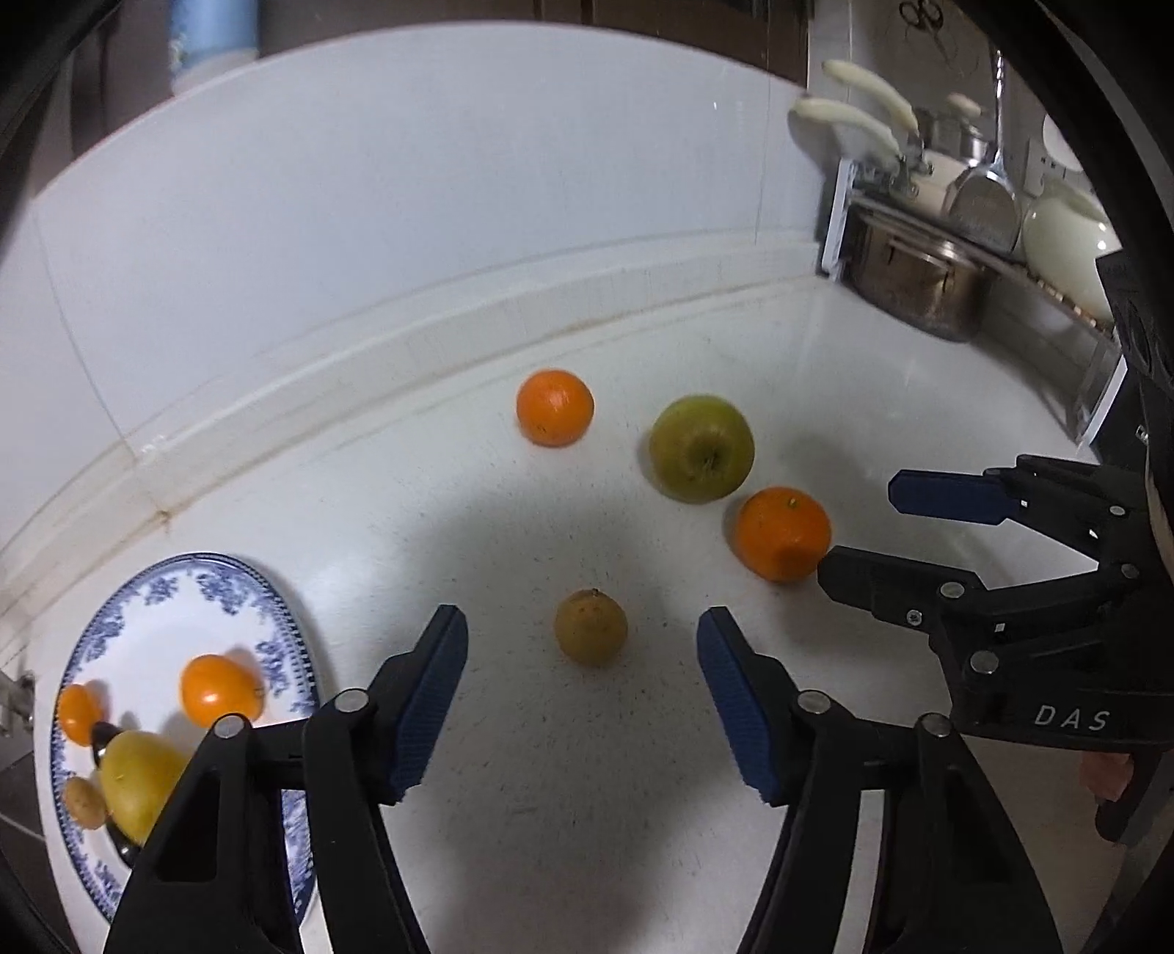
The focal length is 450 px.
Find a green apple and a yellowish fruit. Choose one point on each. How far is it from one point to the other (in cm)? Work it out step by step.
Green apple: at (698, 442), depth ≈ 18.6 cm
Yellowish fruit: at (588, 621), depth ≈ 14.8 cm
Difference in the image plane ≈ 8.0 cm
Depth difference = 18.6 - 14.8 = 3.8 cm
Distance = √(difference in the image plane² + depth difference²) = √(8.0² + 3.8²) = 8.9 cm
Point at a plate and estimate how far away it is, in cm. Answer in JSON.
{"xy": [210, 607], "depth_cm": 15.9}
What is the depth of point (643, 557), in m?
0.192
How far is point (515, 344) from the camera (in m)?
0.311
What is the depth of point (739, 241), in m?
0.386
